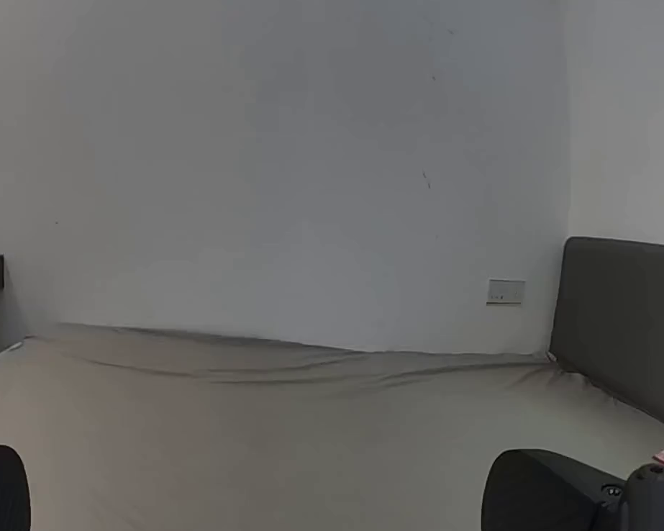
Operator: The point at <224, 375> and the point at <324, 189>: distance?
(A) 0.4 m (B) 1.2 m (C) 0.7 m
Robot: C
Operator: The point at <531, 276> — depth?
(A) 13.7 m (B) 1.6 m (C) 3.2 m (D) 6.7 m
Robot: B
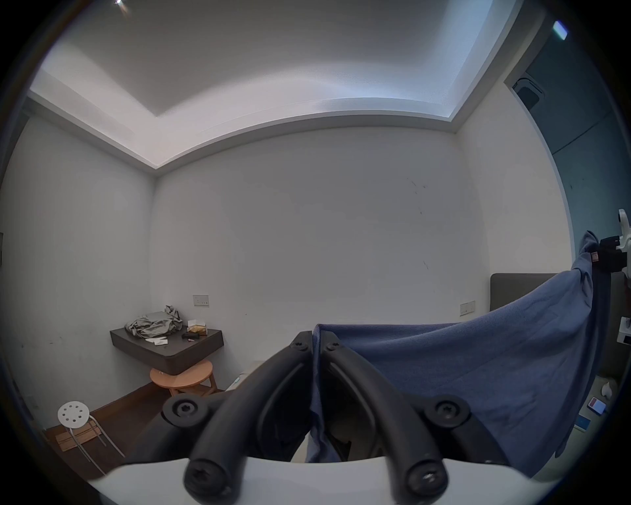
Operator: The point at <204, 169> and the point at <455, 231>: distance?
(A) 1.3 m (B) 2.3 m
Robot: B
Operator: The point at <204, 169> — depth?
(A) 2.6 m (B) 4.7 m (C) 0.8 m (D) 1.5 m
Robot: D
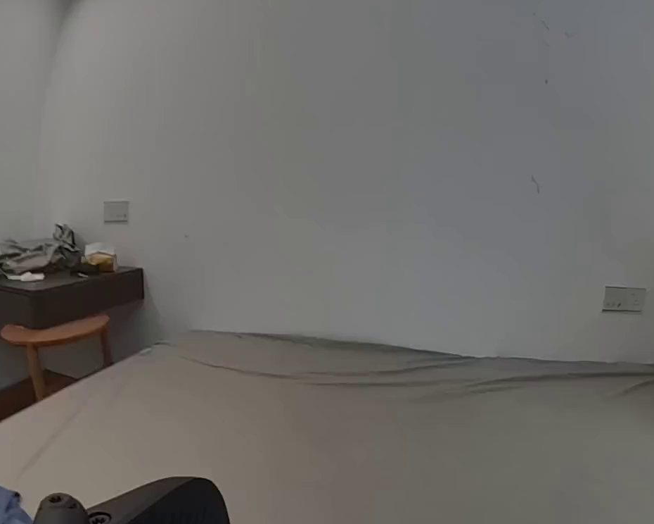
Operator: The point at <337, 489> and the point at <395, 92>: distance?
(A) 0.3 m (B) 1.3 m (C) 0.6 m (D) 2.8 m
Robot: B
Operator: The point at <337, 489> — depth?
(A) 0.4 m (B) 0.7 m (C) 0.1 m (D) 0.2 m
Robot: B
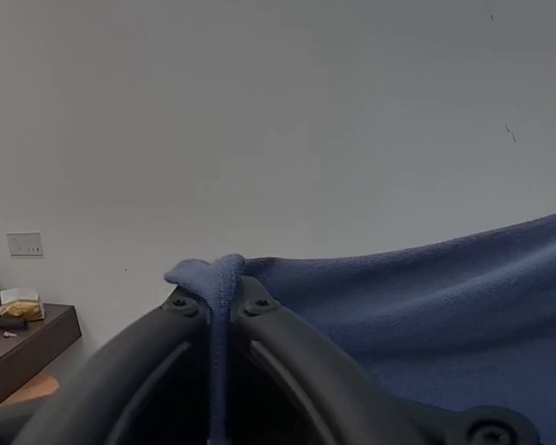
Operator: The point at <274, 97> and the point at <8, 79>: distance?
(A) 1.0 m (B) 1.8 m (C) 0.6 m (D) 0.4 m
Robot: A
Operator: The point at <336, 189> — depth?
(A) 0.5 m (B) 0.8 m (C) 1.8 m (D) 1.2 m
Robot: D
